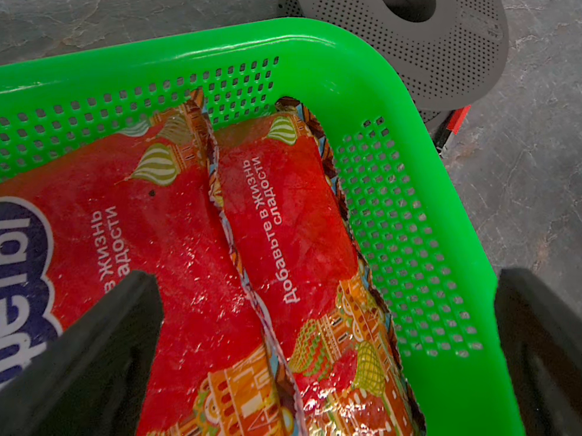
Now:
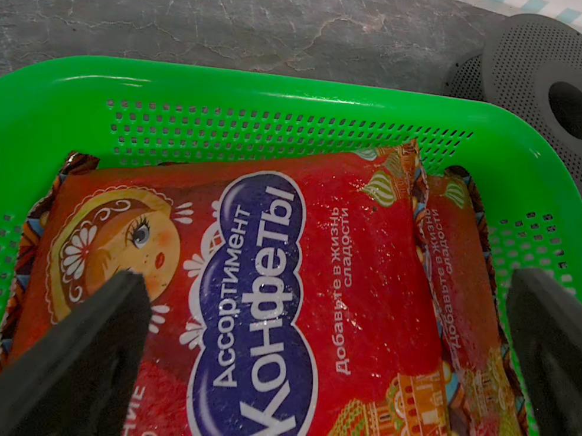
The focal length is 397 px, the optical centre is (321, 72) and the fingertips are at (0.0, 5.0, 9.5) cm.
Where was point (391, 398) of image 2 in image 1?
[201, 406]
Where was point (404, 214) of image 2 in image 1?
[194, 184]
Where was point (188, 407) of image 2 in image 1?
out of view
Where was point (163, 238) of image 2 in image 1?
out of view
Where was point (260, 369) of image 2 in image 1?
out of view
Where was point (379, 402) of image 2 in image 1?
[184, 420]
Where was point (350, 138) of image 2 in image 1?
[109, 118]
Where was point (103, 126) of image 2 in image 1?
out of view
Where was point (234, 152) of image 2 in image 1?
out of view
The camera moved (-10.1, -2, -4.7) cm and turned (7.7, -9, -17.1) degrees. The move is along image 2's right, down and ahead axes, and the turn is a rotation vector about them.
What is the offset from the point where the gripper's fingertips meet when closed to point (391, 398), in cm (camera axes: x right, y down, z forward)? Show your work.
Same point in image 1: (201, 406)
Lens distortion: small
Without the rotation = (201, 406) rotated by (-7.7, 9, 17.1) degrees = (150, 438)
Parallax in x = 150 - 391 = -241 px
Pixels from centre = 150 - 321 = -171 px
Depth = (focal length × move right - pixels from centre × move ahead) / parallax = (397 × (-10.1) - (-171) × (-4.7)) / (-241) = (-4009.7 - 803.7) / (-241) = -4813.4 / (-241) = 20.0 cm
Right of the camera ≈ 3.6 cm
Down from the camera ≈ 15.4 cm
From the fingertips = (right, down, depth) - fingertips = (3.6, 15.4, 20.0) - (0.0, 5.0, 9.5) = (3.6, 10.4, 10.5) cm
Between the fingers? no
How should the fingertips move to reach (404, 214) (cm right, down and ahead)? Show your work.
Same point in image 1: (194, 184)
Lens distortion: small
Without the rotation = (194, 184) rotated by (-7.7, 9, 17.1) degrees = (221, 203)
Parallax in x = 221 - 404 = -183 px
Pixels from centre = 221 - 321 = -100 px
Depth = (focal length × move right - pixels from centre × move ahead) / parallax = (397 × (-10.1) - (-100) × (-4.7)) / (-183) = (-4009.7 - 470) / (-183) = -4479.7 / (-183) = 24.5 cm
Right of the camera ≈ 5.1 cm
Down from the camera ≈ 8.2 cm
From the fingertips = (right, down, depth) - fingertips = (5.1, 8.2, 24.5) - (0.0, 5.0, 9.5) = (5.1, 3.2, 15.0) cm
Between the fingers? no
